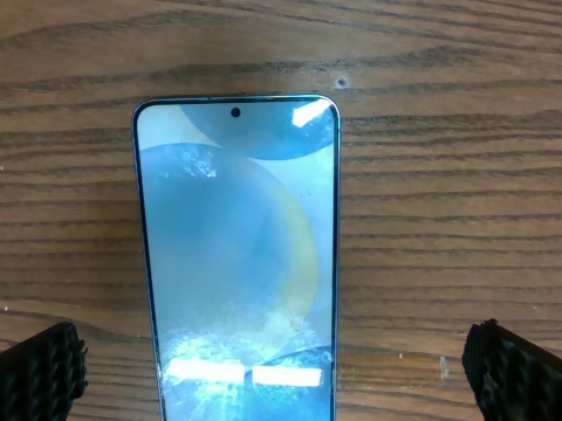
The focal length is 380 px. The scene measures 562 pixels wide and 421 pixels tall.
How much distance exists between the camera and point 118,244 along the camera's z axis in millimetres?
151

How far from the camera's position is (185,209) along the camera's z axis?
141 millimetres

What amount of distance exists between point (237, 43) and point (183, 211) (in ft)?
0.213

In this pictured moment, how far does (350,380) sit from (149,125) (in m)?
0.139

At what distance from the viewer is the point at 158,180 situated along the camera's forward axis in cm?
13.8

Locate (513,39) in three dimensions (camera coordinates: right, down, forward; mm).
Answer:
(89, -65, 147)

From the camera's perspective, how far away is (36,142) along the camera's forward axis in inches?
5.52

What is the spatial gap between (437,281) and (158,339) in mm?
120

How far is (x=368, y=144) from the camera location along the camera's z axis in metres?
0.151

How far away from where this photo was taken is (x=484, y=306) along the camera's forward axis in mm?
171

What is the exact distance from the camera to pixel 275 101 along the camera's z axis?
0.136 meters

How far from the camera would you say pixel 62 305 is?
15.5 centimetres

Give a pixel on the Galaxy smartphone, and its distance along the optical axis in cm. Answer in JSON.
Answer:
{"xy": [238, 269], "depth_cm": 14.8}

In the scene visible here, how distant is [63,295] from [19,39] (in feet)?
0.325

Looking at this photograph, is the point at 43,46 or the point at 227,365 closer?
the point at 43,46

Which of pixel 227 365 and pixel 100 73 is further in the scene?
pixel 227 365

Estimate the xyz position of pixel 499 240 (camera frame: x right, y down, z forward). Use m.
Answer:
(0.093, 0.013, 0.164)

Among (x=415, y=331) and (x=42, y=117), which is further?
(x=415, y=331)
